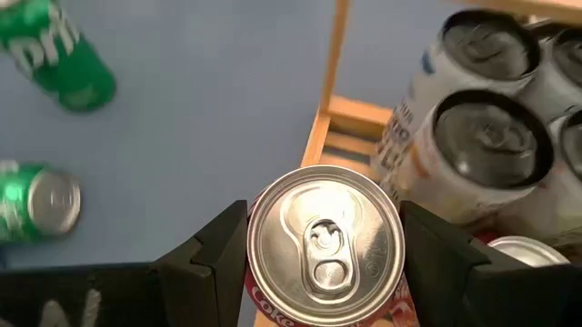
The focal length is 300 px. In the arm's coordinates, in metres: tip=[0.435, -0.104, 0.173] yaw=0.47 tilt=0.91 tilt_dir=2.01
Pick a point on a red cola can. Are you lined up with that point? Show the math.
Red cola can: pixel (324, 245)
Spot straight below the gripper: (321, 215)
Error right in the image ≈ -0.001 m
Error up in the image ≈ -0.012 m
Image right, in the arm's axes = (cos(yaw), sin(yaw)) = (cos(0.47), sin(0.47)) = (0.892, 0.453)
Image up, in the arm's axes = (-sin(yaw), cos(yaw)) = (-0.453, 0.892)
Move = error right × image right + error up × image up = -0.001 × (0.892, 0.453) + (-0.012) × (-0.453, 0.892) = (0.005, -0.011) m
Target = tip + move = (0.435, -0.104) + (0.005, -0.011) = (0.440, -0.115) m
Distance to move = √(0.005² + (-0.011)²) = 0.012 m
Lined up (within 0.02 m)? 0.012 < 0.02, so yes
